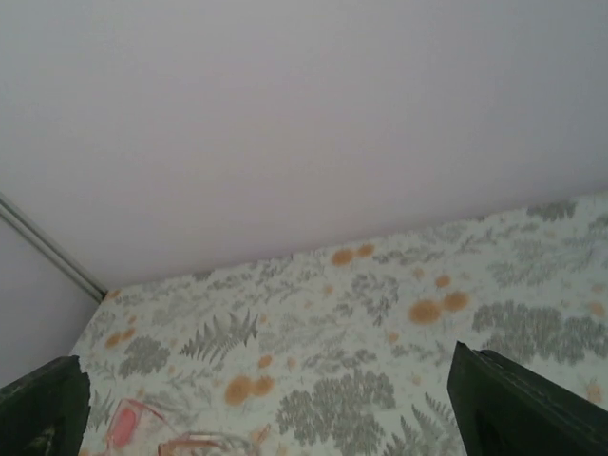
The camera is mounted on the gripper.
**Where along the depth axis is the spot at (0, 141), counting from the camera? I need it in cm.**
68.9 cm

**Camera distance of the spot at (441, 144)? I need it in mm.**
563 mm

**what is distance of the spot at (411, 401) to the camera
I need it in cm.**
46.5 cm

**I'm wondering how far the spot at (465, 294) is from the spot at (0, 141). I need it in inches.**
31.8 in

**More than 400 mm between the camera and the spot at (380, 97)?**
Yes

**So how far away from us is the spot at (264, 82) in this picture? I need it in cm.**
53.9 cm

